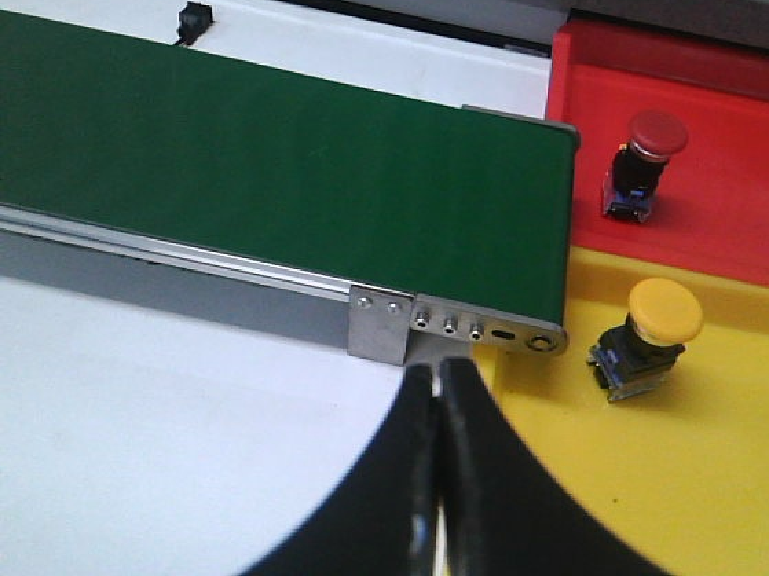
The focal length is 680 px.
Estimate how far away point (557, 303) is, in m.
0.345
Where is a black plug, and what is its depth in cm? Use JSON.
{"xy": [197, 18], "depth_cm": 56.3}
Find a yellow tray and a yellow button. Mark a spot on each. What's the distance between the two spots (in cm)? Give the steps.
Yellow tray: pixel (738, 469), depth ≈ 37.0 cm
Yellow button: pixel (665, 311), depth ≈ 34.0 cm
Difference across the image ≈ 10.1 cm
Depth difference = 37.0 - 34.0 = 3.0 cm
Total distance = √(difference across the image² + depth difference²) = √(10.1² + 3.0²) = 10.5 cm
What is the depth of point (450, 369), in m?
0.120
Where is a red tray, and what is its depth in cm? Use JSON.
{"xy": [768, 201], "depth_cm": 50.6}
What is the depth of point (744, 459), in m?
0.374
